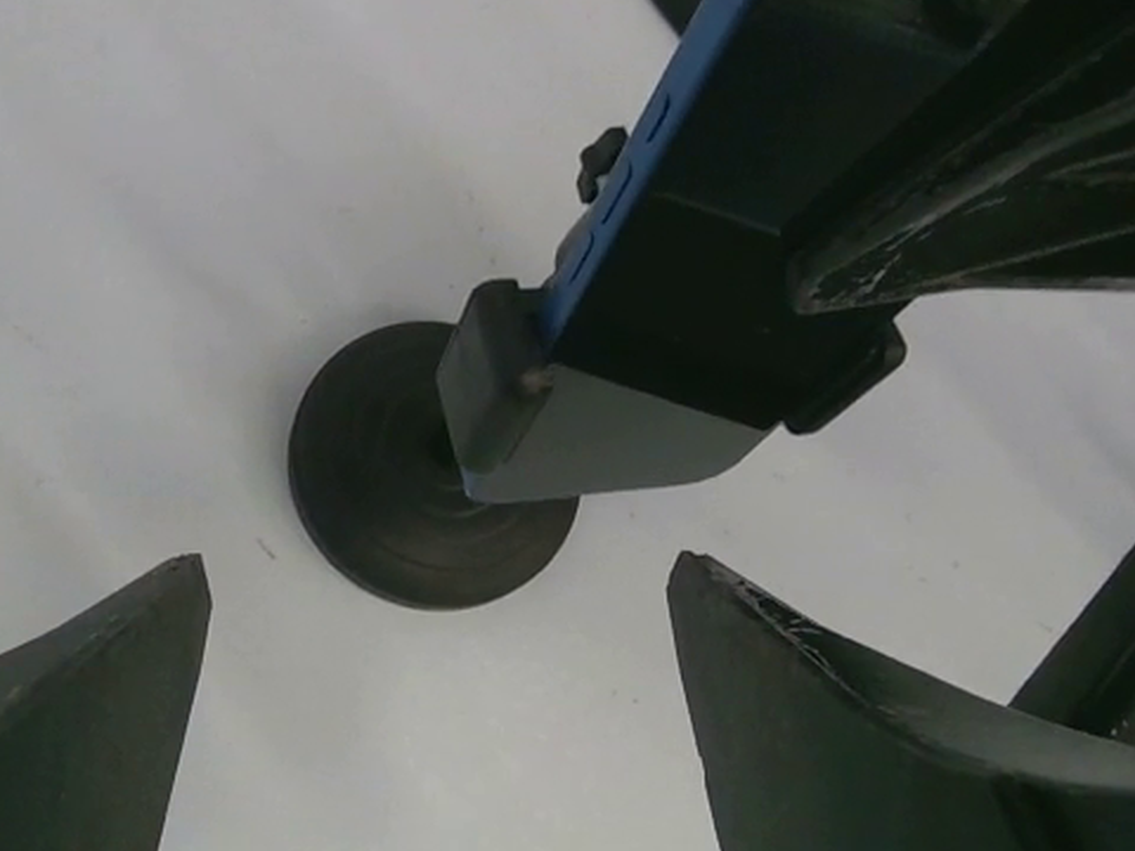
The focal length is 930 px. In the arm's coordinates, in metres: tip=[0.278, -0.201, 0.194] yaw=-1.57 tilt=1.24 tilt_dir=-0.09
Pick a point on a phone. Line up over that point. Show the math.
Phone: pixel (724, 86)
Where the gripper would land: (308, 677)
Error right in the picture: about 0.032 m
Error up in the picture: about 0.062 m
Picture right, in the arm's axes = (cos(yaw), sin(yaw)) = (cos(-1.57), sin(-1.57)) = (0.001, -1.000)
Picture up, in the arm's axes = (-sin(yaw), cos(yaw)) = (1.000, 0.001)
Move = error right * picture right + error up * picture up = 0.032 * (0.001, -1.000) + 0.062 * (1.000, 0.001) = (0.062, -0.032) m
Goal = tip + move = (0.278, -0.201) + (0.062, -0.032) = (0.340, -0.233) m
Distance to move = sqrt(0.062^2 + (-0.032)^2) = 0.070 m
Lined up already (within 0.02 m)? 0.070 >= 0.02, so no
